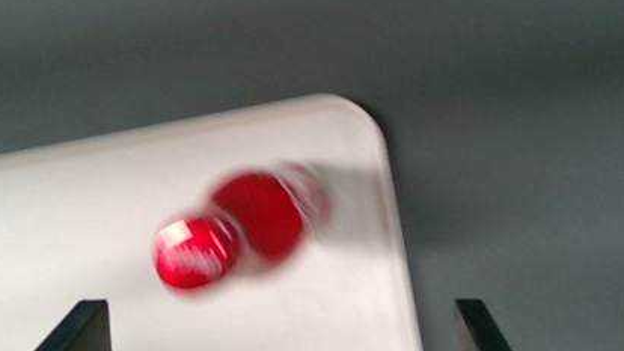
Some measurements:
how far in front of the tool tip is the bottle near (243,225), along the approach
Answer: 11.7 centimeters ahead.
Looking at the image, is the tray near (2,294) situated on the gripper's left or right?
Answer: That's left.
Along the direction of approach, how far does the tray near (2,294) lie ahead of the tips?
Answer: I'd say 22.9 centimeters.
Exercise: find the lateral displacement from the fingertips to the bottle near (243,225).
Answer: 2.3 centimeters to the left to line up with the bottle near (243,225).
